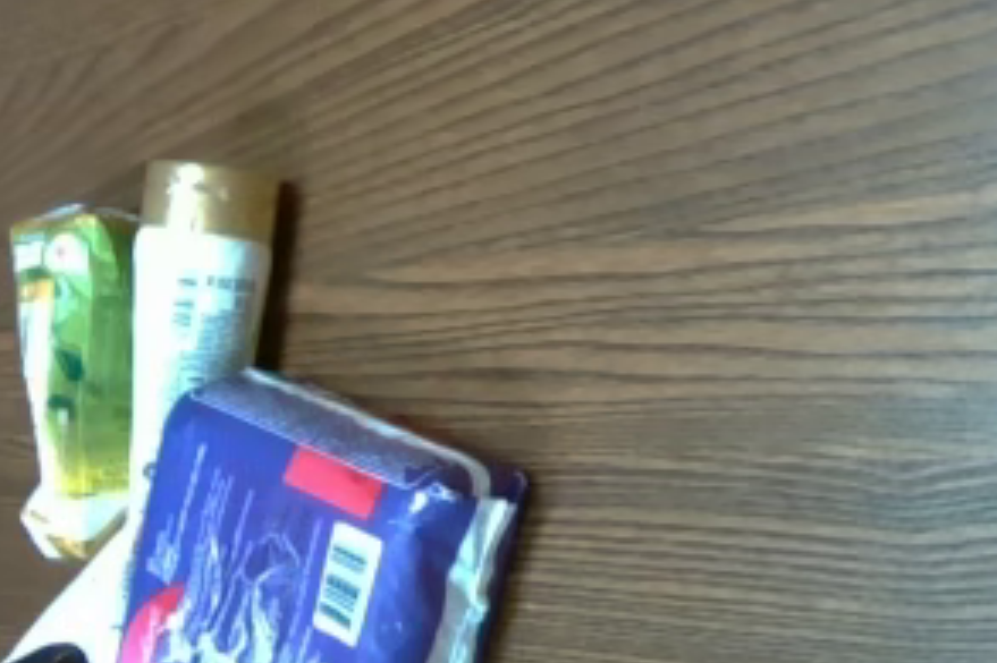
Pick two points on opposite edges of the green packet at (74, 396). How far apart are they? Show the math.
Real span ≈ 13.5 cm
Opposite edges: (74, 205), (74, 555)
Span in pixels = 555 - 205 = 350 px
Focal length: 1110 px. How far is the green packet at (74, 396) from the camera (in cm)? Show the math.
Distance from the camera = focal length * real span / span in pixels = 1110 * 13.5 / 350 = 42.8 cm
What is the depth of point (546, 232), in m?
0.369
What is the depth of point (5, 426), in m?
0.513
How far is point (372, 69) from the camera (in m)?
0.414
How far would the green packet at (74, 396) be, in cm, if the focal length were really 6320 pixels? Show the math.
Distance from the camera = focal length * real span / span in pixels = 6320 * 13.5 / 350 = 243.8 cm
